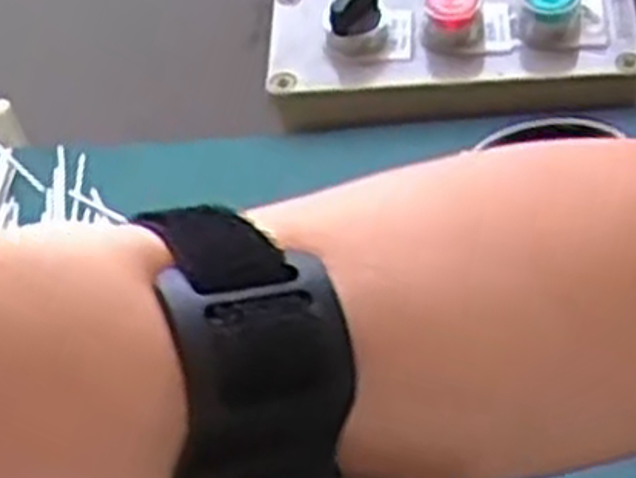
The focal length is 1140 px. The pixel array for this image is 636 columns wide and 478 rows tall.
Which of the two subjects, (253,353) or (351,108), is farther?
(351,108)

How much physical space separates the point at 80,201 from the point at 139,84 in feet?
3.060

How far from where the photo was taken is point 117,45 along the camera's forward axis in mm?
1390

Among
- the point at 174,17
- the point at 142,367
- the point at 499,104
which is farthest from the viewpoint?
the point at 174,17

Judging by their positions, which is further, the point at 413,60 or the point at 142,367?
the point at 413,60

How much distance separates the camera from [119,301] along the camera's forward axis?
209mm

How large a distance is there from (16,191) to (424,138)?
0.186 meters

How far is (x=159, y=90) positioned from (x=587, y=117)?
3.172 feet

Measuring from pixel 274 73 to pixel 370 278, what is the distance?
31.5 centimetres

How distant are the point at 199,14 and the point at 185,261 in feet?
3.653

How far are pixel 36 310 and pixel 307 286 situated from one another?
5.2 centimetres

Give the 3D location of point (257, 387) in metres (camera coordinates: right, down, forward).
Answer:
(-0.011, 0.027, 0.213)

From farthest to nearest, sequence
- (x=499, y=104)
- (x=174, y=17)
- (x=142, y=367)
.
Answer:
1. (x=174, y=17)
2. (x=499, y=104)
3. (x=142, y=367)

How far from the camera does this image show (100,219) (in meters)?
0.500

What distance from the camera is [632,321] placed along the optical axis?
0.842 feet

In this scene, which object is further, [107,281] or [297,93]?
[297,93]

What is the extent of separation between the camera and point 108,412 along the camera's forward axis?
0.681 feet

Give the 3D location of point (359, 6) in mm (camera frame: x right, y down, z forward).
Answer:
(20, -111, 545)

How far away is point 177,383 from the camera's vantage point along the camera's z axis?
21.1 centimetres

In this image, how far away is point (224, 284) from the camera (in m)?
0.220

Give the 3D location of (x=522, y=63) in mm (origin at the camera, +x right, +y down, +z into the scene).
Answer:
(95, -81, 523)

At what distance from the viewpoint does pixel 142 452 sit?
0.697 feet

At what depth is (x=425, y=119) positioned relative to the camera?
52.9cm
